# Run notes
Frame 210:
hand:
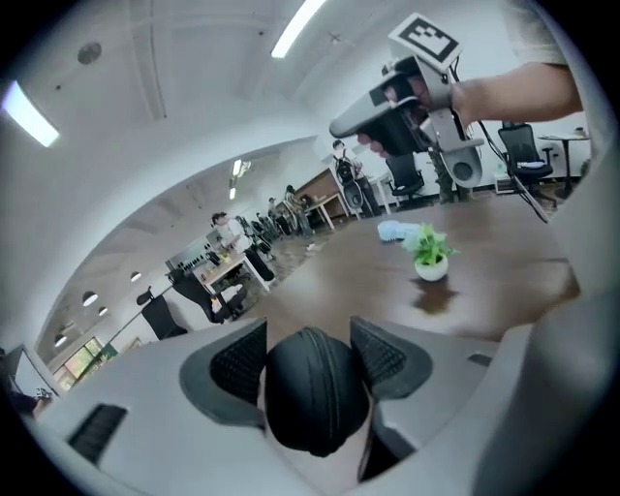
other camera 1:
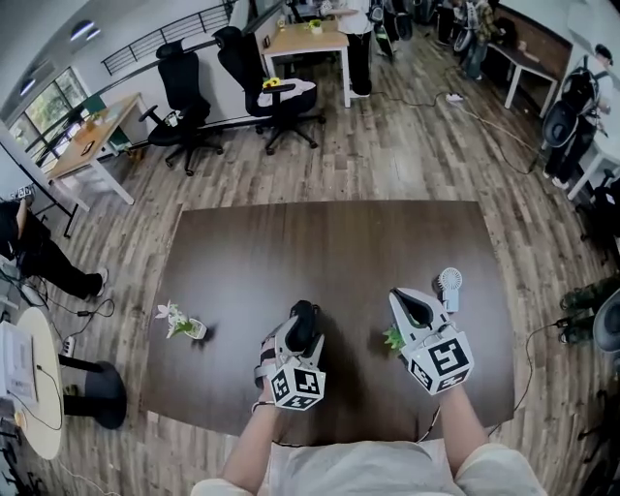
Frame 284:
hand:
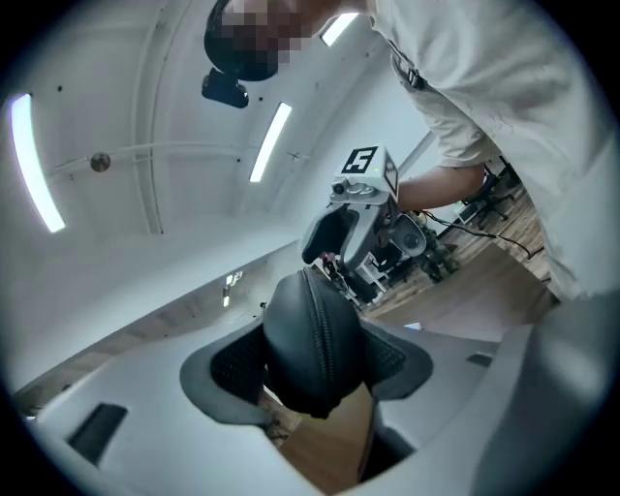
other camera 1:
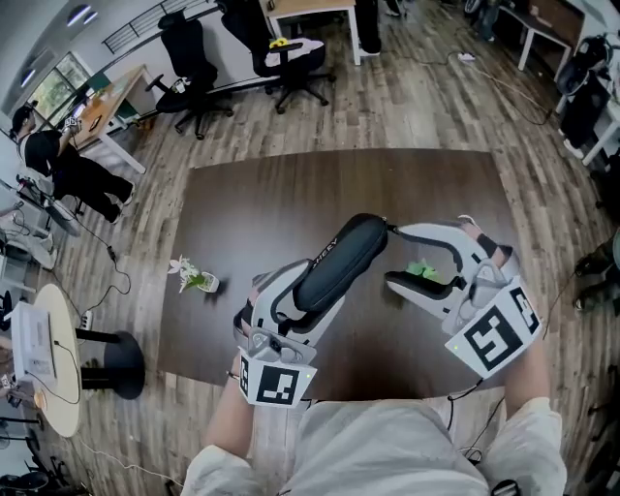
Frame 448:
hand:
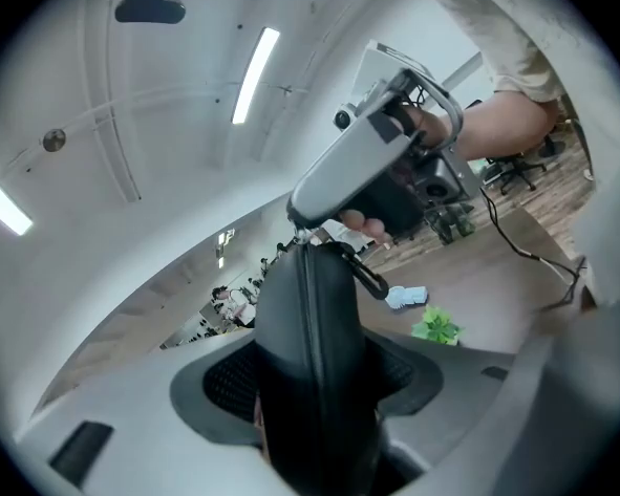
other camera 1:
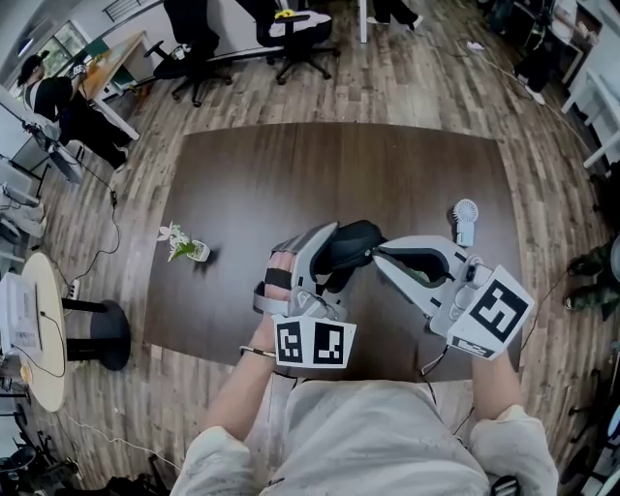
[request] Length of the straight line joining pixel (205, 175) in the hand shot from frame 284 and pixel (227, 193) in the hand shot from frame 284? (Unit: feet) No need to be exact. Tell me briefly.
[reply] Estimated: 2 ft.
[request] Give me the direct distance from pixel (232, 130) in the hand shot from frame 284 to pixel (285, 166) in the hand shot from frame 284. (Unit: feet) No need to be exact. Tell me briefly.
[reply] Looks like 4 ft.
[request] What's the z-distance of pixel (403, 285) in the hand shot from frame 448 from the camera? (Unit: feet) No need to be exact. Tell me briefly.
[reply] 2 ft.
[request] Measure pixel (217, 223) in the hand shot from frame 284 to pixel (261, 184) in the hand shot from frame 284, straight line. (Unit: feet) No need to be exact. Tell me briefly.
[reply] Estimated: 4 ft.
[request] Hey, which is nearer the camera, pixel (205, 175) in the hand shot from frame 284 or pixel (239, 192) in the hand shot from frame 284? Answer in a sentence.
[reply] The nearer one is pixel (205, 175) in the hand shot from frame 284.
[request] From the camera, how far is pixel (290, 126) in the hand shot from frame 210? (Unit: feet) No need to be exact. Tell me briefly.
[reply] Depth: 8 ft.
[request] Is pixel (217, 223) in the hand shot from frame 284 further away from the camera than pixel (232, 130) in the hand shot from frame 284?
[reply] yep
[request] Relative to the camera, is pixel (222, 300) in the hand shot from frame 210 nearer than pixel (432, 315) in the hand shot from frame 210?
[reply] nope
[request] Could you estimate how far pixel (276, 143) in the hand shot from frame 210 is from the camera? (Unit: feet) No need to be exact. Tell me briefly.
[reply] Approximately 8 ft.
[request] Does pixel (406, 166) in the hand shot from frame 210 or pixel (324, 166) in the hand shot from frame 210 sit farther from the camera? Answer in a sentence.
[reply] It would be pixel (324, 166) in the hand shot from frame 210.
